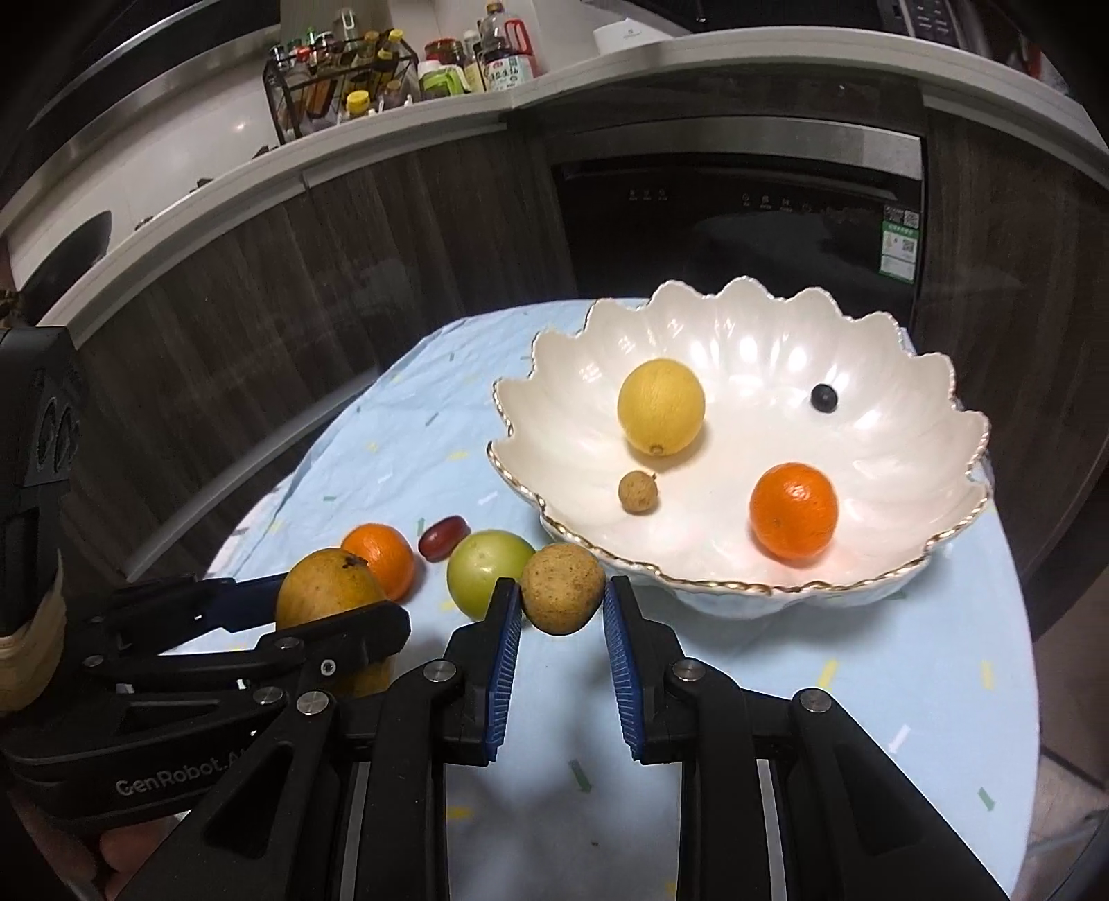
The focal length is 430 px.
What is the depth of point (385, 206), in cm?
49.8
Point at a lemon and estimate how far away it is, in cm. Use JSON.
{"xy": [660, 405], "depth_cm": 22.8}
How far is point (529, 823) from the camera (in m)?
0.129
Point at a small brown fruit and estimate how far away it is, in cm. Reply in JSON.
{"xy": [637, 489], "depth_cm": 22.2}
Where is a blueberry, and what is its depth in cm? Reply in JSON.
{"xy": [822, 398], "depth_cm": 25.1}
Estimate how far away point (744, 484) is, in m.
0.230
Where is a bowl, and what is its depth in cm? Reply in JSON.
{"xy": [899, 448], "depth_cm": 19.8}
